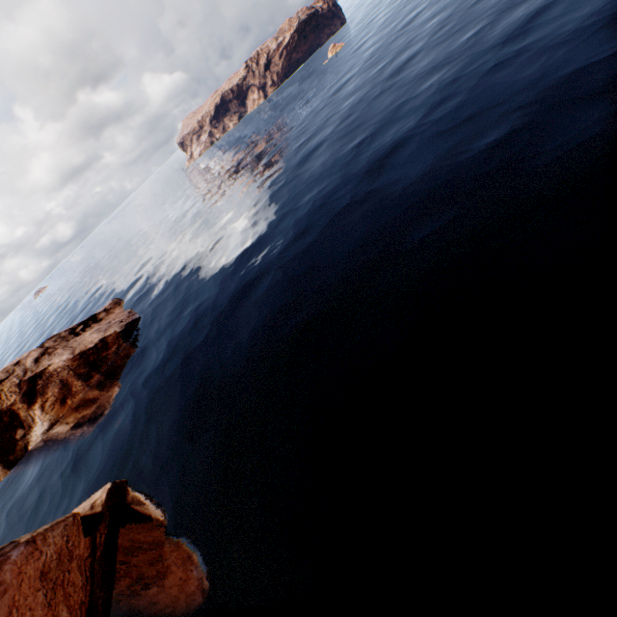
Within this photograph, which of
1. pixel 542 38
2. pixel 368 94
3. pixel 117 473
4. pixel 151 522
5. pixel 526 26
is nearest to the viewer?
pixel 151 522

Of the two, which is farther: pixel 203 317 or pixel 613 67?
pixel 203 317

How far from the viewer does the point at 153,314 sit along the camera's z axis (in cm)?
4512

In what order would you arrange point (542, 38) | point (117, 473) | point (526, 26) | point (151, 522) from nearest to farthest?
point (151, 522)
point (117, 473)
point (542, 38)
point (526, 26)

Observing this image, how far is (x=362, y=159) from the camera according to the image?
116 feet

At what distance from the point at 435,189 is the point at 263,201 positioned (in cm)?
3015

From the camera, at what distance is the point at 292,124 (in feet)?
231

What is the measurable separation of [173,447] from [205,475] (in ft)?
17.4

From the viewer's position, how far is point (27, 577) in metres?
14.4

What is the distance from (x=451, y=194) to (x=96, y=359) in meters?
47.3

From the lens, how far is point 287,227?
3606cm

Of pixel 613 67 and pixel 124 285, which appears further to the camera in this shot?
pixel 124 285

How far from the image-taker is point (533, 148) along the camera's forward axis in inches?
798

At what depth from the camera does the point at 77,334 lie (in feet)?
162

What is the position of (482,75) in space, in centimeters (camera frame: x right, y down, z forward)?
(1737, -2324, 3080)

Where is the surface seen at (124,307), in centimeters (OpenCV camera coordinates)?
(-3434, -27, 5769)

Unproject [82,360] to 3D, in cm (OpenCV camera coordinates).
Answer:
(-3096, 706, 4225)

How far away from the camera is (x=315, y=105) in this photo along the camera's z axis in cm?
6831

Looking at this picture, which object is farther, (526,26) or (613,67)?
(526,26)

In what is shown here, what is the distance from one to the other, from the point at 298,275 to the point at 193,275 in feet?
78.8

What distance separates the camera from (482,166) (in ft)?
72.7

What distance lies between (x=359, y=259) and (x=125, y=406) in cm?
2808

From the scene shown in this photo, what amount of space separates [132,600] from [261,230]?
1388 inches
